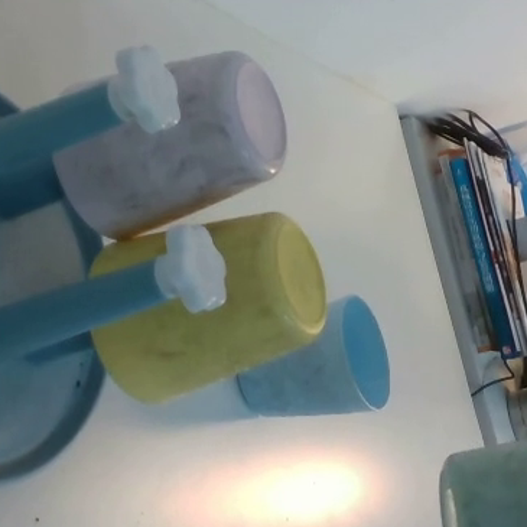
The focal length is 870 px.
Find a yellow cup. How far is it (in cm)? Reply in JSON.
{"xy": [163, 351], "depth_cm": 37.0}
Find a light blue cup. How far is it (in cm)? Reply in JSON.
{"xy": [337, 376], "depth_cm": 54.4}
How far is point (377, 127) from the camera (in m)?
1.079
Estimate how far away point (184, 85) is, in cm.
37.2
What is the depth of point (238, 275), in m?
0.355
